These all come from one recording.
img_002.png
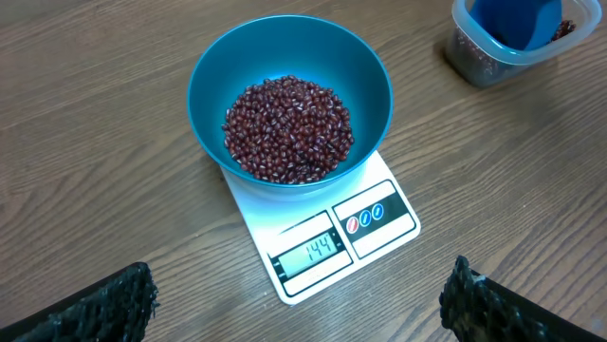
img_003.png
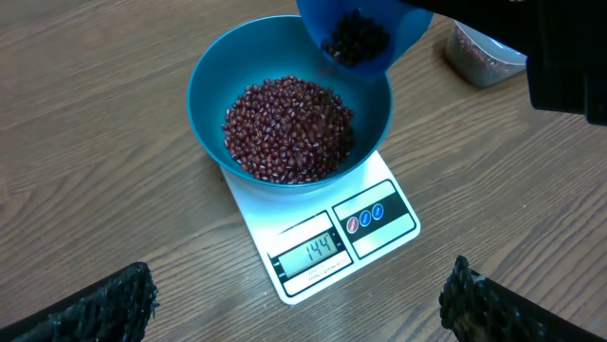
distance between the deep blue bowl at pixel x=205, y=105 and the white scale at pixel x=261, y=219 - 4 inches
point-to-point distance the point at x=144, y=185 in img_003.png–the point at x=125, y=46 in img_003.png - 8 inches
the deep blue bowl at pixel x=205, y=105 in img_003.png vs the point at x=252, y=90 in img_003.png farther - the point at x=252, y=90 in img_003.png
